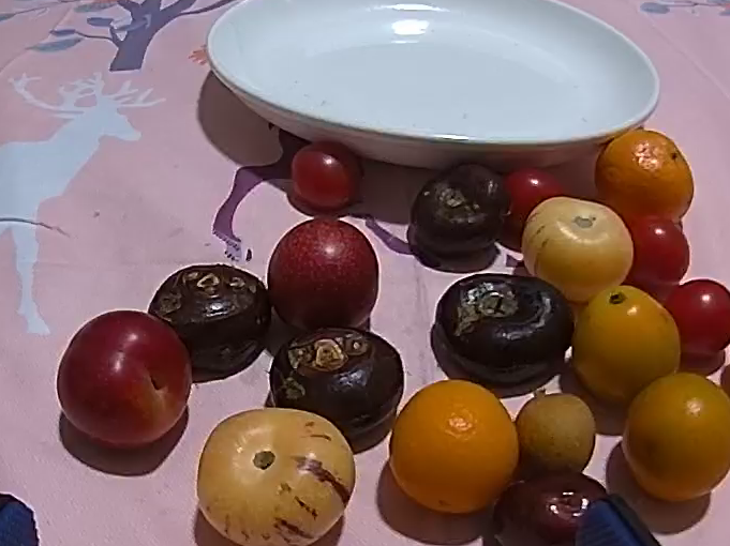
Input: What gripper opening do I need for the red apple at pixel <127, 364> in centimetres?
Output: 4
Input: At what distance from the camera does the white plate appear in centimetres?
Output: 37
